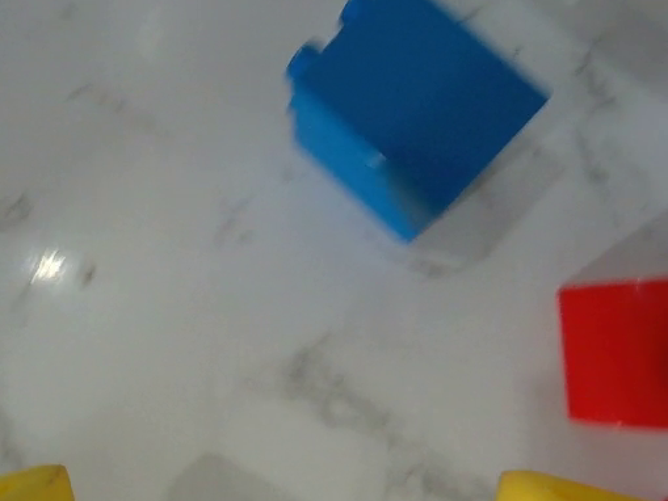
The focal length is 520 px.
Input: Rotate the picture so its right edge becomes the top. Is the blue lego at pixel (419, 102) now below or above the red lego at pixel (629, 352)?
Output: below
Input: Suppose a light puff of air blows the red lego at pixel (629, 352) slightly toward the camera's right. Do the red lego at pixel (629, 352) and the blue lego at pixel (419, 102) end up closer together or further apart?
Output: further apart
